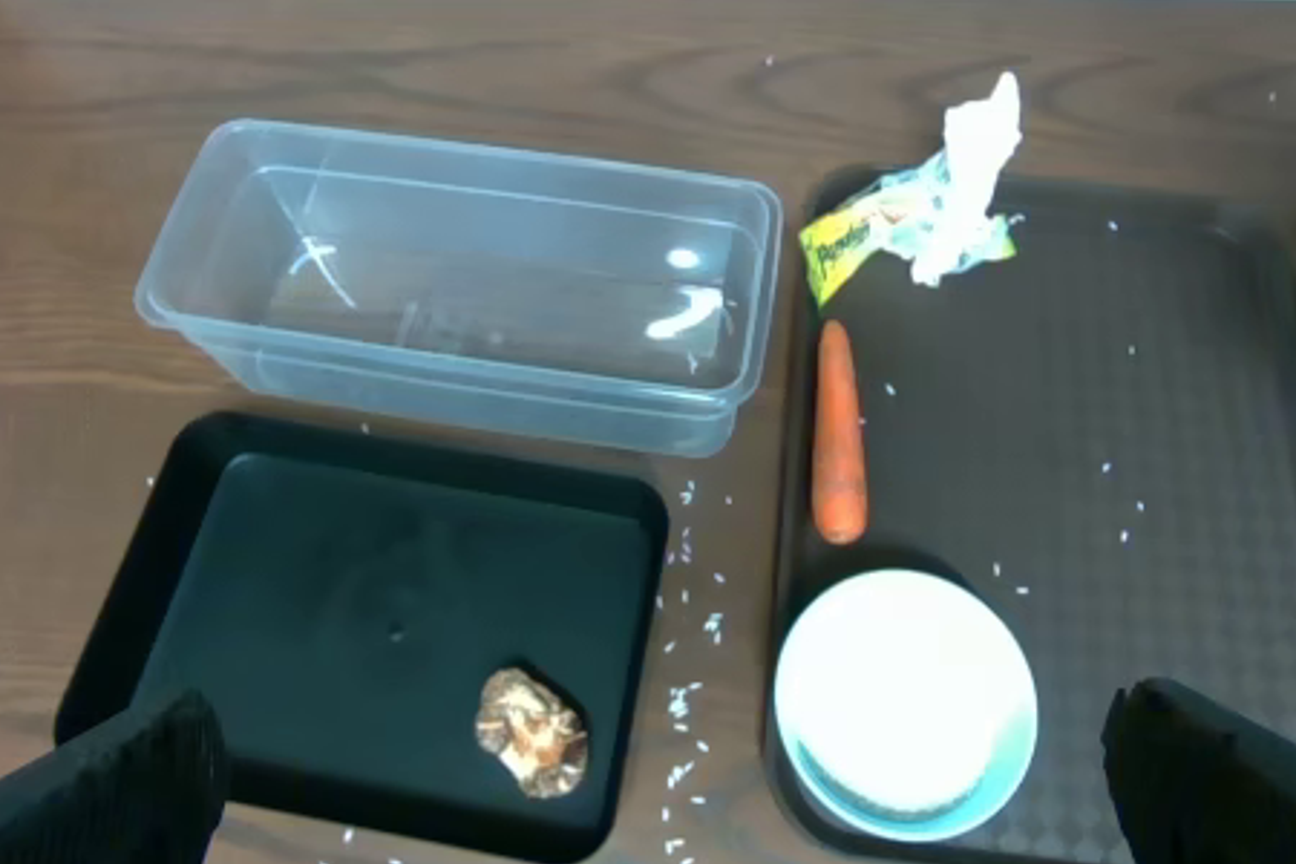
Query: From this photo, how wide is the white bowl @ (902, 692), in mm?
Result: About 119 mm
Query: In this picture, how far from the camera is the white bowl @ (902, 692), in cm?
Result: About 45.8 cm
